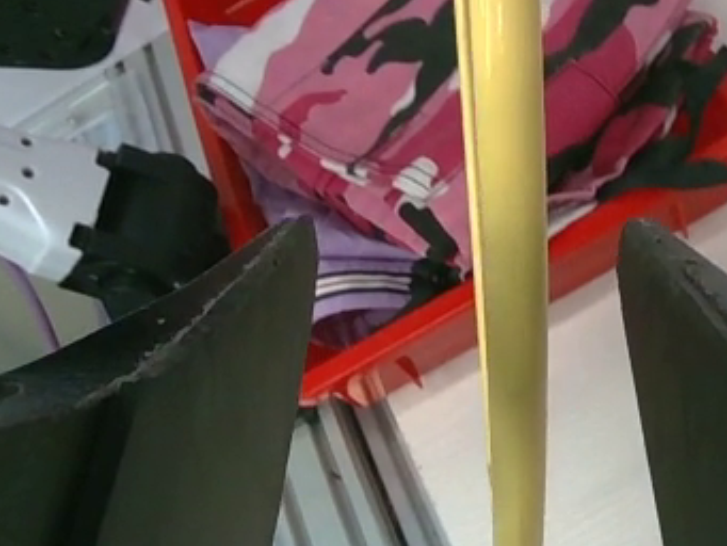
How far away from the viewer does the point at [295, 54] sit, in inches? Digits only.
20.3
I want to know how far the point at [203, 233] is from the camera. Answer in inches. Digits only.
19.5
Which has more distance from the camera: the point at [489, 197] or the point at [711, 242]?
point at [711, 242]
